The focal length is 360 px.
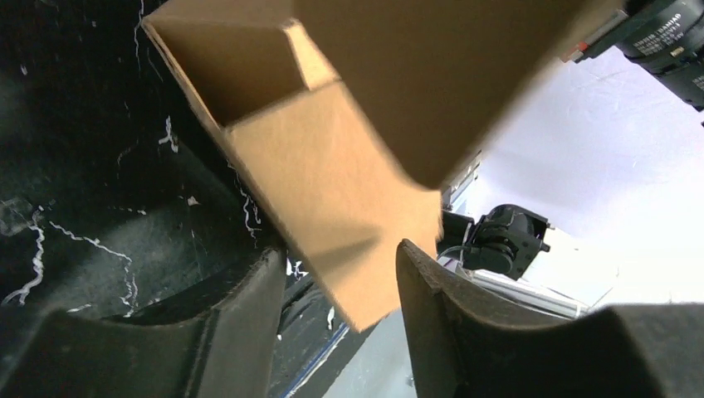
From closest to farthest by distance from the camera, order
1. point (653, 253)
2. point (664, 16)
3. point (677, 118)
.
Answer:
point (664, 16) → point (677, 118) → point (653, 253)

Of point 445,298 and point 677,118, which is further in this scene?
point 677,118

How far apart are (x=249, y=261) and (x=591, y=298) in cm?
45.1

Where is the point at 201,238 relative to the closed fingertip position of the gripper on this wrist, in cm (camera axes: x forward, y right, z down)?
(4.1, -7.4, 0.1)

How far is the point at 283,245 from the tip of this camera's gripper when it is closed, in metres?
0.023

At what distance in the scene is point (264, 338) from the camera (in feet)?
0.370

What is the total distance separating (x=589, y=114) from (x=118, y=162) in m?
0.684

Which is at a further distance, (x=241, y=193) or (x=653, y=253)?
(x=653, y=253)

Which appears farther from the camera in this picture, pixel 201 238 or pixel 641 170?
pixel 641 170

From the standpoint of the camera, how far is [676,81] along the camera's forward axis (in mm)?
288

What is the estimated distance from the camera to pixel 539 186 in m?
0.680

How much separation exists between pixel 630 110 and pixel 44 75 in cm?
71.7

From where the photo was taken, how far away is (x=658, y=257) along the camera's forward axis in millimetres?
615

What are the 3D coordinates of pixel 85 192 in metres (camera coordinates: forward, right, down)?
(0.138, -0.101, -0.004)

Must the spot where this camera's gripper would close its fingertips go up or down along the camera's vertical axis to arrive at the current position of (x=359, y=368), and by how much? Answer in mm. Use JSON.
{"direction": "down", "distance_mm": 183}

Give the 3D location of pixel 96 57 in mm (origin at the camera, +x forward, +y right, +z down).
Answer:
(131, -92, -54)

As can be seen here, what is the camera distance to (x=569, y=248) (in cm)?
42.0

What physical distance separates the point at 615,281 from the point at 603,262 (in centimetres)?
2.4

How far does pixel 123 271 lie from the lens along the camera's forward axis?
15.7cm

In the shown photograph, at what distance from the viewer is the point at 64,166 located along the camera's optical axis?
130 mm

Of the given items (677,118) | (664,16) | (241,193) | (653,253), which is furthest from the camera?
(653,253)

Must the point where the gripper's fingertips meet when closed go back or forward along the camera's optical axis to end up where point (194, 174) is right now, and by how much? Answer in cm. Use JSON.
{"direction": "forward", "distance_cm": 2.9}

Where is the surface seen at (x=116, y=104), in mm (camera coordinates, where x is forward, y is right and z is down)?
(140, -90, -39)

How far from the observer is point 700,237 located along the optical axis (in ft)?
1.885

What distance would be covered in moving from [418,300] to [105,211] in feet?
0.422

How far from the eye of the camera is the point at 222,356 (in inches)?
2.95

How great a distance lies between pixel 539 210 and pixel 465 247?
0.330 meters
